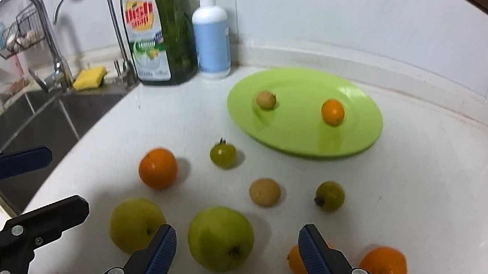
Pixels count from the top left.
Is the green apple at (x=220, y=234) too wide for fingers limited to a 2 cm opening?
A) No B) Yes
B
The orange at (x=157, y=168) is where the lime-green plate at (x=293, y=128) has to end up. Which way does it move, left or right?
A) left B) right
A
Would getting the green apple to the lime-green plate at (x=293, y=128) involve moving it closer to the camera or farther from the camera?
A) farther B) closer
A
